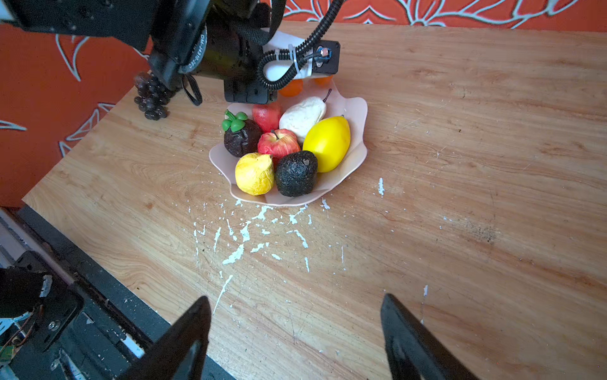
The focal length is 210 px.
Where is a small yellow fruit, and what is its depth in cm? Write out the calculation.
Position in the image: (256, 165)
Opposite edges: (254, 153), (254, 195)
Size in pixels = 195 - 153 = 42 px
Physical size ~ 5.3 cm
Depth = focal length * physical size / size in pixels = 210 * 5.3 / 42 = 26.5 cm
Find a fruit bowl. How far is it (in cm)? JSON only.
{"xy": [351, 107], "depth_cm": 34.8}
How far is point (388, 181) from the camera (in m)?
0.333
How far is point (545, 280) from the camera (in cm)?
24.1
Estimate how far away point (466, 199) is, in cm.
29.8
